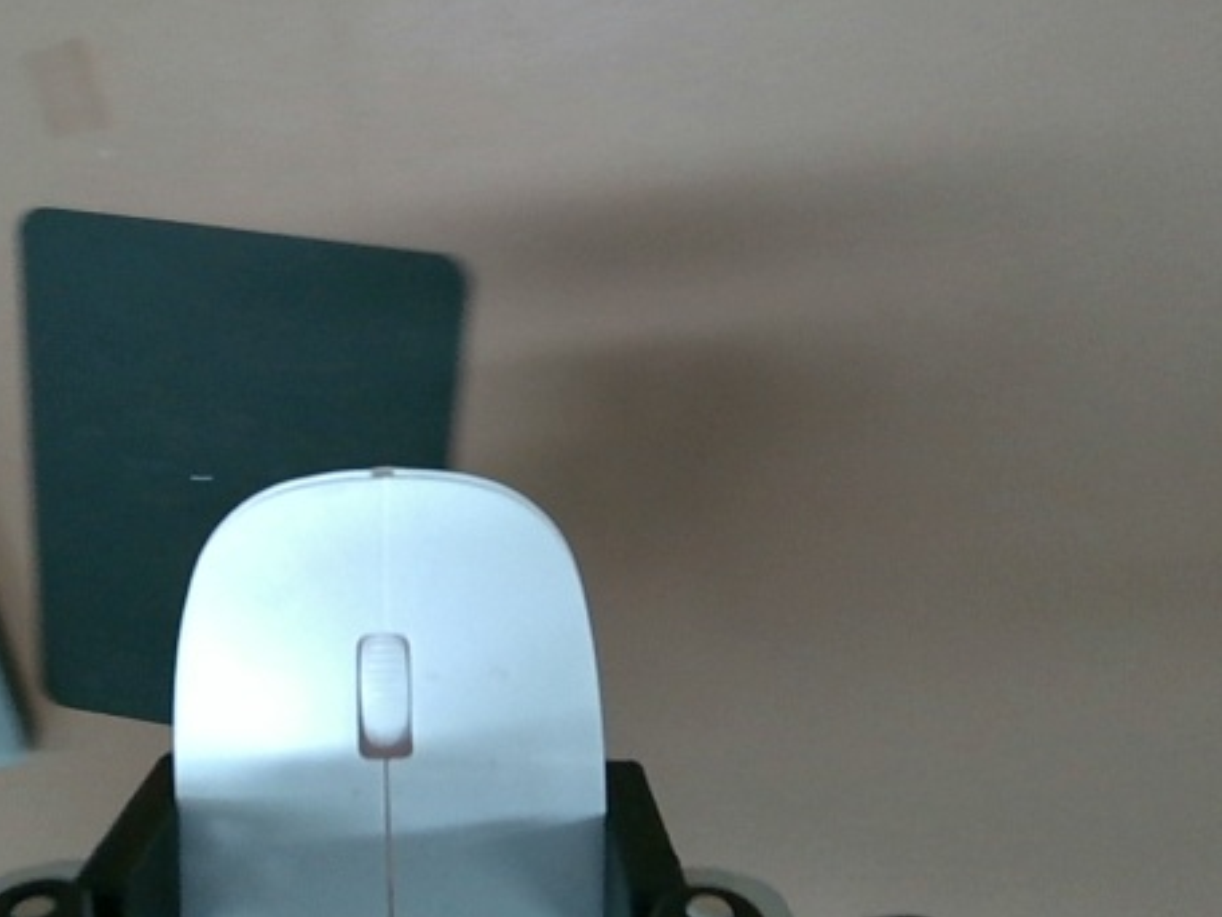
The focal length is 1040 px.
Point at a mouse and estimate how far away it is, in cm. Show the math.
Location: (387, 738)
Endpoints: (175, 762), (601, 756)
Apparent size = √((601 − 175)² + (762 − 756)²) = 426 px
Actual size ≈ 5.7 cm
Distance = focal length × actual size ÷ apparent size = 1040 × 5.7 ÷ 426 = 13.9 cm
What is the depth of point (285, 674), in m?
0.138
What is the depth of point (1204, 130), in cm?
31.0
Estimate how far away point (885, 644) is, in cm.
37.7
